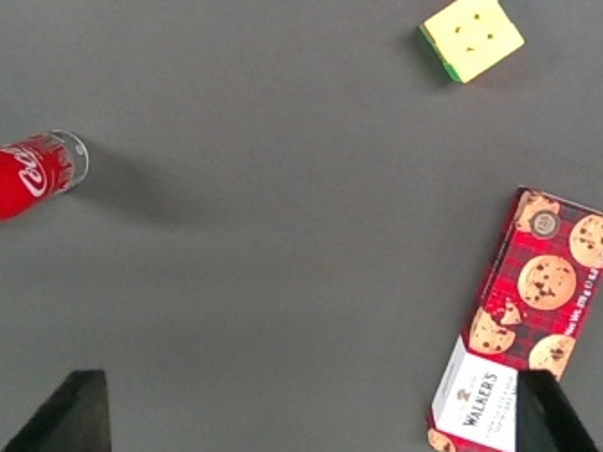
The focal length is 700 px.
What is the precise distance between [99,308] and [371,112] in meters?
0.300

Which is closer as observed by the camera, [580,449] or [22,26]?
[580,449]

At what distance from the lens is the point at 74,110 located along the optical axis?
60.1 centimetres

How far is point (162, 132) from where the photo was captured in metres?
0.600

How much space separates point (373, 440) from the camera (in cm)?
66.1

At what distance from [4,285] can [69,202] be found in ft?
0.324

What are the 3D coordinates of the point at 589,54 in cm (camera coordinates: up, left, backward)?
(14.4, -24.3, -55.8)

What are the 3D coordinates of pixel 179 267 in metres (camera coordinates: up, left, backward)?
(-0.035, 0.107, -0.631)

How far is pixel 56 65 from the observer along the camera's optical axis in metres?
0.592

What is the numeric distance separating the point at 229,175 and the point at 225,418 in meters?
0.227

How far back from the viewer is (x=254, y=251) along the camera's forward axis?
622mm

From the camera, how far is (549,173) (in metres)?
0.586

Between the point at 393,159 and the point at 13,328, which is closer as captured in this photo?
the point at 393,159

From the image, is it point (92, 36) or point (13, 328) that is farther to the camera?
point (13, 328)

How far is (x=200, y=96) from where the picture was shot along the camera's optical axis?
23.23 inches

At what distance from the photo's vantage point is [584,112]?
1.870 feet

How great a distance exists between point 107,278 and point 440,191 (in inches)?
11.98

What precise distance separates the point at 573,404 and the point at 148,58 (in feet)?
1.604

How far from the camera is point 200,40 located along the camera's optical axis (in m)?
0.578

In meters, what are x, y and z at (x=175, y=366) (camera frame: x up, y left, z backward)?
(-0.125, 0.113, -0.655)

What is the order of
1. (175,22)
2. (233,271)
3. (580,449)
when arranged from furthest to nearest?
(233,271) → (175,22) → (580,449)

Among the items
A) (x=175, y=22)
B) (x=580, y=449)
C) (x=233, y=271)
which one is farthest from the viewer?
(x=233, y=271)

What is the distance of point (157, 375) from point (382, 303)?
0.215 meters
